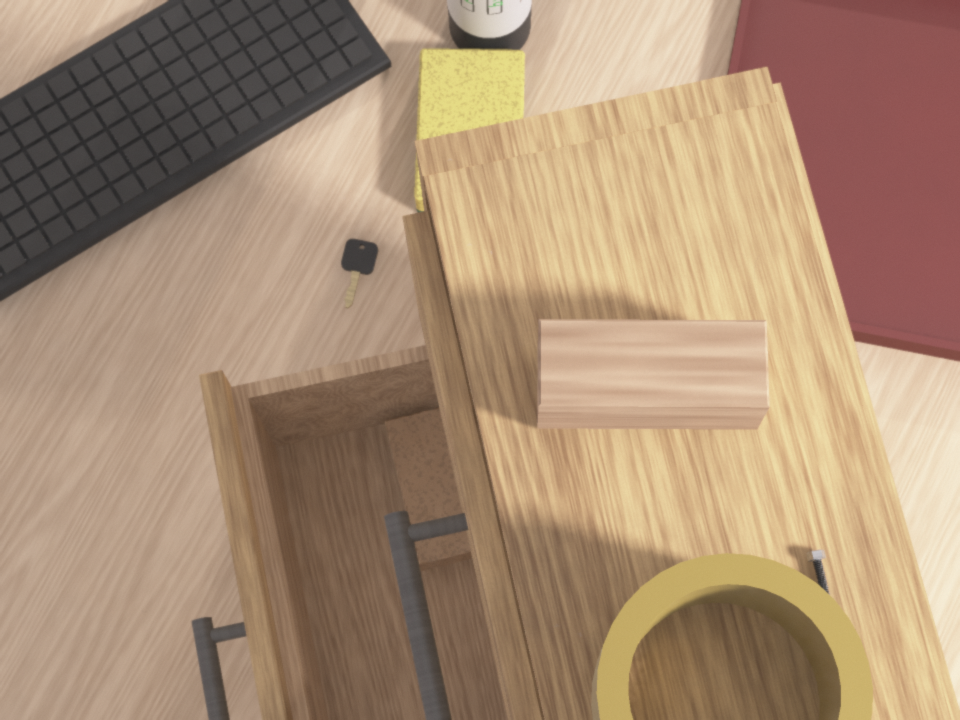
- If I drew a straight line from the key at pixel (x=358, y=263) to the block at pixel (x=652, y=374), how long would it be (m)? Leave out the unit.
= 0.61
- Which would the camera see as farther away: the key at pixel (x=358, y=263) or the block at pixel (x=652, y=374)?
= key
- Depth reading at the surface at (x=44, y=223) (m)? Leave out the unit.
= 1.29
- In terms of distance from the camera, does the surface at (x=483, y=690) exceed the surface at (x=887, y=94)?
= No.
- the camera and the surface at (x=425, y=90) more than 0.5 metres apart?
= Yes.
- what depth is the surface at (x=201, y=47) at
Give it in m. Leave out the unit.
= 1.32
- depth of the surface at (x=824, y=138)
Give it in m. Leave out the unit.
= 1.31
